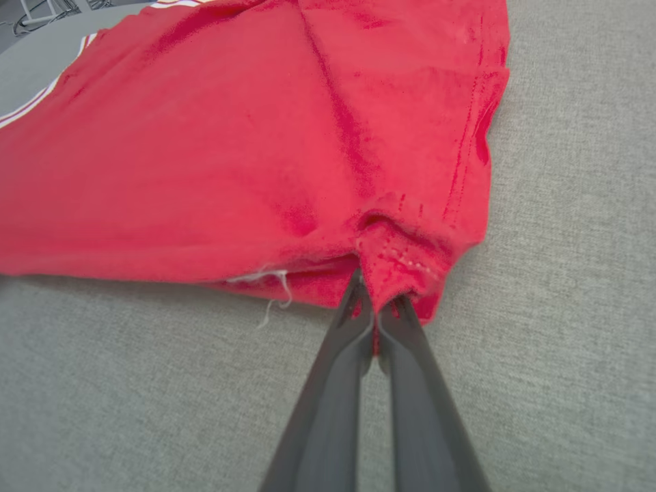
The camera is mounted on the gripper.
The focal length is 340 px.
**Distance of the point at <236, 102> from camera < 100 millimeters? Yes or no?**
no

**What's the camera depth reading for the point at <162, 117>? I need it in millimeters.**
251

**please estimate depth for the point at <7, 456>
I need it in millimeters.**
184

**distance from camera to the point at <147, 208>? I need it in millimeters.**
210

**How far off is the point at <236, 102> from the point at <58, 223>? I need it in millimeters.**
138

